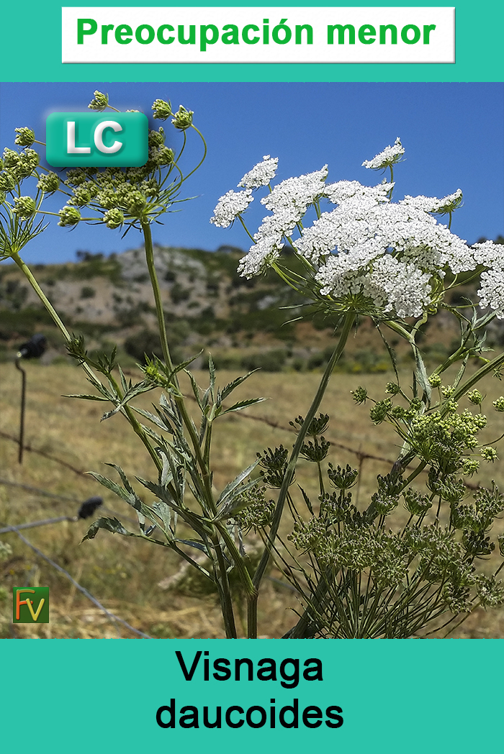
Camera-to-plant stem @ (294, 458) range in cm? Return JSON. -> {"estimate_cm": 35.8}
